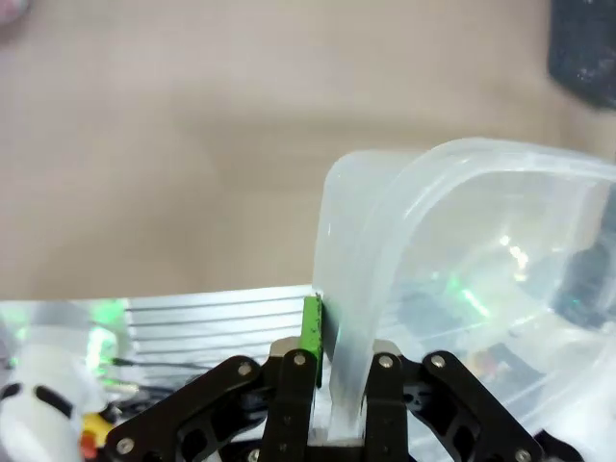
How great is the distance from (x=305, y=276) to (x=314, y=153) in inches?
5.40

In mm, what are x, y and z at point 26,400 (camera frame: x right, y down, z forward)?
(-326, 191, 274)

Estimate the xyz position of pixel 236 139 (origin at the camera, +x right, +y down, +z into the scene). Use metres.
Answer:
(-0.065, -0.088, 0.304)

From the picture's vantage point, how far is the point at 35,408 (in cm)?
27.2

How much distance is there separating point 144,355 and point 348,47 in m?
0.534

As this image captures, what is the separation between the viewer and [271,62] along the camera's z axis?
28.4 cm

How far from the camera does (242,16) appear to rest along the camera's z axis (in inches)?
10.17

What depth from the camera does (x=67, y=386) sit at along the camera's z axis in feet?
1.121

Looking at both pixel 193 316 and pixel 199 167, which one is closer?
pixel 199 167

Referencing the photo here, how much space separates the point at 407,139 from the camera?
35.7 cm

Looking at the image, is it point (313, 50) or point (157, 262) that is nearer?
point (313, 50)

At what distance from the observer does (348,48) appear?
0.298 m

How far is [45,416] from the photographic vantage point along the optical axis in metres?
0.273

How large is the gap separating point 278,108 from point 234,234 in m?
0.129

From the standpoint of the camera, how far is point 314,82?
0.303 m

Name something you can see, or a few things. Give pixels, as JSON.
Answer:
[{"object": "thin clear wall", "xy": [462, 212]}]

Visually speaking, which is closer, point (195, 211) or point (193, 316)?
point (195, 211)

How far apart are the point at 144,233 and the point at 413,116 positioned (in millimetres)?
300
